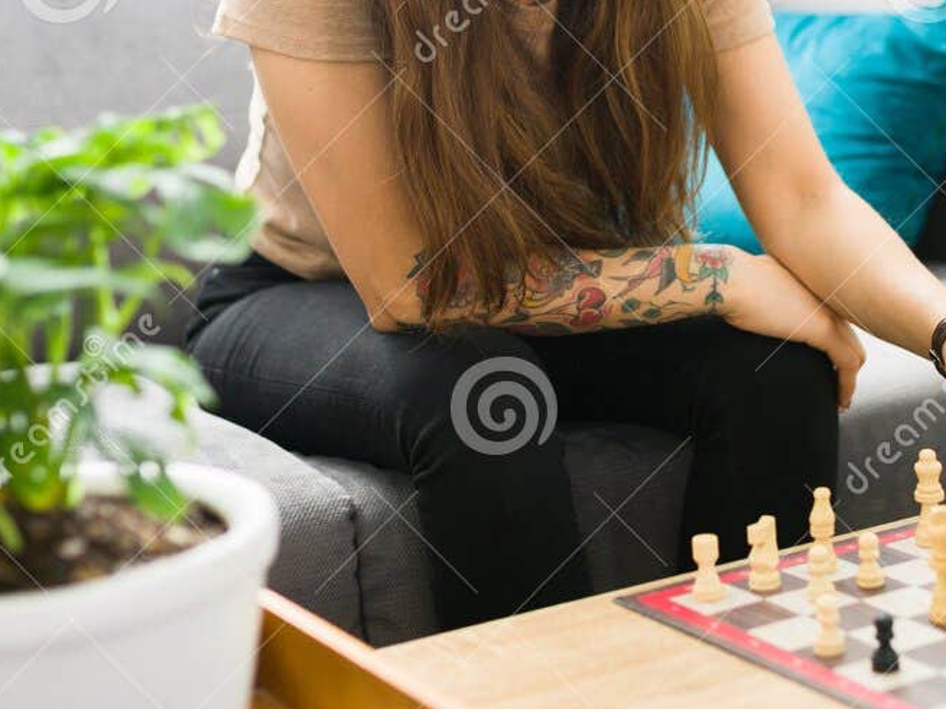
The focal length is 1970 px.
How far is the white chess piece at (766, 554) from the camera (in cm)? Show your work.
Edge pixels: (762, 515), (765, 594)
Actual size: about 5.1 cm
Apparent size = sqrt((765 - 762)^2 + (594 - 515)^2) = 79 px
Distance from the camera = focal length * actual size / apparent size = 1970 * 5.1 / 79 = 127.2 cm
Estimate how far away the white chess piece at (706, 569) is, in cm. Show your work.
Edge pixels: (705, 533), (709, 604)
Actual size: about 4.6 cm
Apparent size = sqrt((709 - 705)^2 + (604 - 533)^2) = 71 px
Distance from the camera = focal length * actual size / apparent size = 1970 * 4.6 / 71 = 127.6 cm
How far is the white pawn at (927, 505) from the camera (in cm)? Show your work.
Edge pixels: (929, 448), (928, 548)
Actual size: about 7.2 cm
Apparent size = sqrt((929 - 928)^2 + (548 - 448)^2) = 100 px
Distance from the camera = focal length * actual size / apparent size = 1970 * 7.2 / 100 = 141.8 cm
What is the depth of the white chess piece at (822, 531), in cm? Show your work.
Edge pixels: (821, 487), (822, 575)
Actual size: about 5.9 cm
Apparent size = sqrt((822 - 821)^2 + (575 - 487)^2) = 88 px
Distance from the camera = focal length * actual size / apparent size = 1970 * 5.9 / 88 = 132.1 cm
